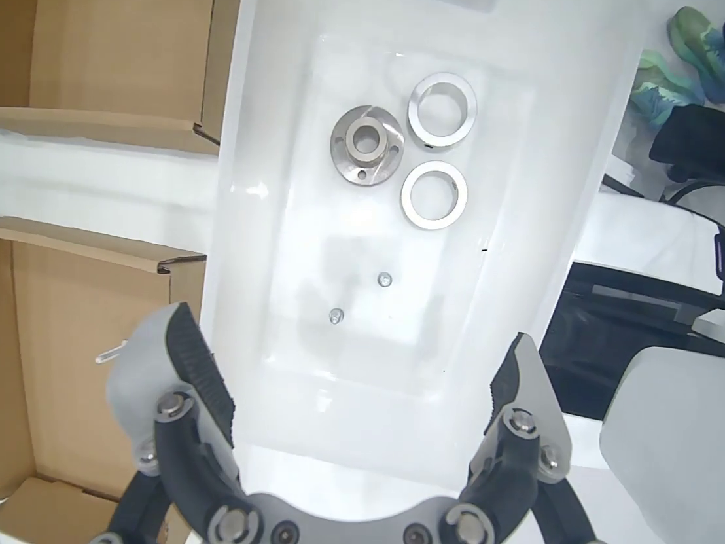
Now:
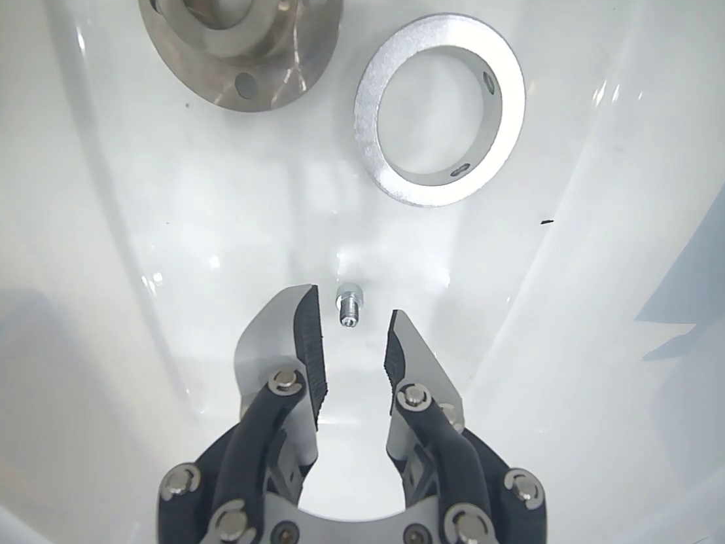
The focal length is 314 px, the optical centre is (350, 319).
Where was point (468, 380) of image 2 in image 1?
[450, 354]
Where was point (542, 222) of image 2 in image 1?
[482, 250]
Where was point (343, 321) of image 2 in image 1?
[380, 283]
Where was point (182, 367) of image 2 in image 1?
[271, 321]
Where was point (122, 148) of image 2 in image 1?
[296, 191]
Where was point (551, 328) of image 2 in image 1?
[497, 317]
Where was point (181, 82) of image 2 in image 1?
[333, 171]
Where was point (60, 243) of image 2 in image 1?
[241, 230]
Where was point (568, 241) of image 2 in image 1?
[497, 261]
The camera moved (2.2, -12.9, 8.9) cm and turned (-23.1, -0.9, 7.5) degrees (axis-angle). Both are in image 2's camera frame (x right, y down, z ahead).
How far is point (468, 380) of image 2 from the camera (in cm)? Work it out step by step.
Match in image 1: (450, 354)
Lens distortion: small
Without the rotation = (450, 354) rotated by (23.1, 0.9, -7.5) degrees = (456, 210)
Parallax in y = 210 − 380 = -170 px
Pixels from centre = 210 − 319 = -109 px
Depth = (focal length × move down − pixels from centre × move ahead) ÷ parallax = (314 × (-12.9) − (-109) × 8.9) ÷ (-170) = (-4050.6 − (-970.1)) ÷ (-170) = -3080.5 ÷ (-170) = 18.1 cm
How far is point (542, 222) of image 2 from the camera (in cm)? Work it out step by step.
Match in image 1: (482, 250)
Lens distortion: small
Without the rotation = (482, 250) rotated by (23.1, 0.9, -7.5) degrees = (495, 71)
Parallax in y = 71 − 222 = -151 px
Pixels from centre = 71 − 319 = -248 px
Depth = (focal length × move down − pixels from centre × move ahead) ÷ parallax = (314 × (-12.9) − (-248) × 8.9) ÷ (-151) = (-4050.6 − (-2207.2)) ÷ (-151) = -1843.4 ÷ (-151) = 12.2 cm
